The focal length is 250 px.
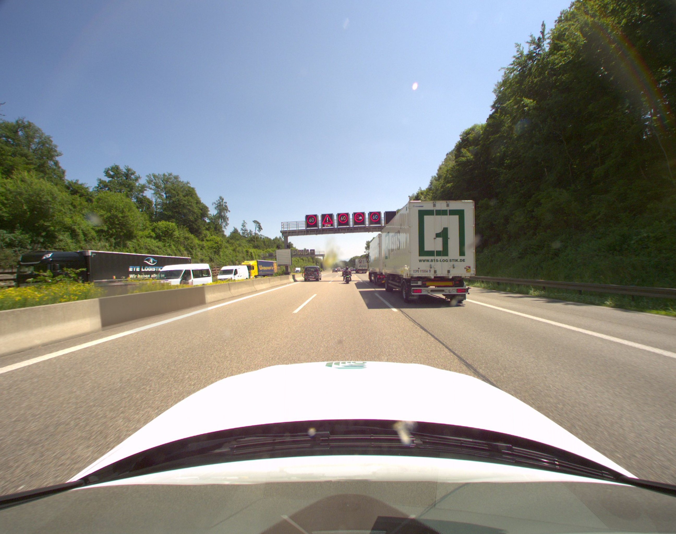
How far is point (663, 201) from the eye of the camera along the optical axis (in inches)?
540

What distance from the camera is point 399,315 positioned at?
800 cm

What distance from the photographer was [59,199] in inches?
1034

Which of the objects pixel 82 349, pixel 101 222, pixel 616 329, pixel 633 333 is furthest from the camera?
pixel 101 222

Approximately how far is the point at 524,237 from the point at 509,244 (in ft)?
4.52

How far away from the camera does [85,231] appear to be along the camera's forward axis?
96.9 ft

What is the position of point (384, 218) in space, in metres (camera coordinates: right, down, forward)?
(5.04, -5.60, 30.78)

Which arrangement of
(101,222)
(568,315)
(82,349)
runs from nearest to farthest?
(82,349) < (568,315) < (101,222)

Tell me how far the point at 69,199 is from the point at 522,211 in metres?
47.0

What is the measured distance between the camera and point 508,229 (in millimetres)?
28022

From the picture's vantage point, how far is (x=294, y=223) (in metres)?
31.6

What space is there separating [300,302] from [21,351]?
7938mm

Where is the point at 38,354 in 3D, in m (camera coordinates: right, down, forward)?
(-5.77, 1.67, 4.80)

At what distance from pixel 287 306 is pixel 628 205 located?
22271mm

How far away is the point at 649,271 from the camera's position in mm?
10852

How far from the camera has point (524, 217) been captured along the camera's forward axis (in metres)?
23.3

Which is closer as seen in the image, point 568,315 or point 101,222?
point 568,315

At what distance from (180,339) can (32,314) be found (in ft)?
9.54

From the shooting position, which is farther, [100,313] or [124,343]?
[100,313]

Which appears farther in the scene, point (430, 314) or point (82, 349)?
point (430, 314)

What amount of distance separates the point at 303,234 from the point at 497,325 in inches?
1046

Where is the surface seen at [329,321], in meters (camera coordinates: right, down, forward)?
(-0.39, 1.57, 7.20)

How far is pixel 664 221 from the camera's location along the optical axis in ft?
41.1
